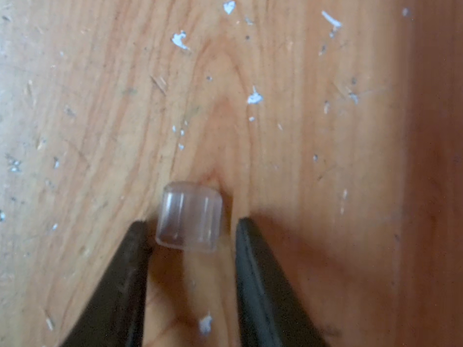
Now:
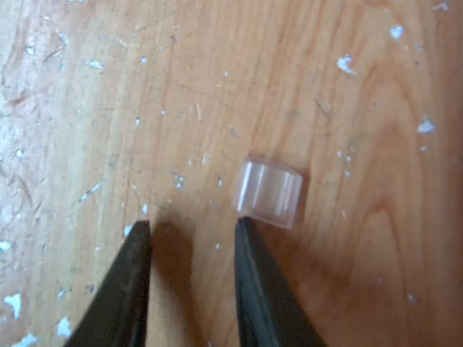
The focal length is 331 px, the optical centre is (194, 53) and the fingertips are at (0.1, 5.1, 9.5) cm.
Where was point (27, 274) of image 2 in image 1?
out of view
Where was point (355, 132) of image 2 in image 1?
[189, 107]
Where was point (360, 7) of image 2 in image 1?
out of view
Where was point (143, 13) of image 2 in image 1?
out of view
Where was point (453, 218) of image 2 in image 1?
[276, 181]
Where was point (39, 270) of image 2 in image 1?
out of view
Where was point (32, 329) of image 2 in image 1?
out of view
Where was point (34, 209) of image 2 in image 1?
out of view
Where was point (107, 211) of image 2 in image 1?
out of view
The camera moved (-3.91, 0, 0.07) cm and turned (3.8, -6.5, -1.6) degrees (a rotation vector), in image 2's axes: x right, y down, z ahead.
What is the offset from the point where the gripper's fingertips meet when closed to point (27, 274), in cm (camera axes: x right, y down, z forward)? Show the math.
In image 1: out of view, so can't triangulate
Depth ≈ 10.4 cm
Right of the camera ≈ -5.3 cm
Down from the camera ≈ 6.5 cm
From the fingertips = (right, down, depth) - fingertips = (-5.3, 6.5, 10.4) - (0.1, 5.1, 9.5) = (-5.4, 1.4, 0.9) cm
Between the fingers? no
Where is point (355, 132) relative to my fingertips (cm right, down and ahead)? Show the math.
In image 1: (189, 107)
Lens distortion: small
With the camera's turn undone = (189, 107) rotated by (-3.8, 6.5, 1.6) degrees = (225, 131)
Disparity in x = 225 - 355 = -130 px
Pixels from centre = 225 - 194 = 31 px
Depth = (focal length * move right - pixels from centre * move ahead) / disparity = (331 * (-3.91) - 31 * 0.07) / (-130) = (-1294.21 - 2.17) / (-130) = -1296.38 / (-130) = 10.0 cm
Right of the camera ≈ 4.8 cm
Down from the camera ≈ 2.2 cm
From the fingertips = (right, down, depth) - fingertips = (4.8, 2.2, 10.0) - (0.1, 5.1, 9.5) = (4.7, -2.9, 0.5) cm
Between the fingers? no
